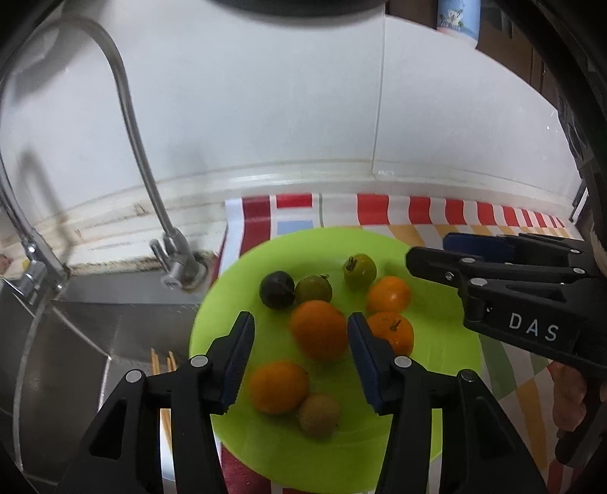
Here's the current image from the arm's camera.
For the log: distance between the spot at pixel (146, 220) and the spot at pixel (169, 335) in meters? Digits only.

0.168

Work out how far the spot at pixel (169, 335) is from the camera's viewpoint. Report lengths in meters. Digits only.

0.189

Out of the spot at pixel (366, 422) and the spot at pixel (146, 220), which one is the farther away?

spot at pixel (146, 220)

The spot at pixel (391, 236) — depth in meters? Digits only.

0.252

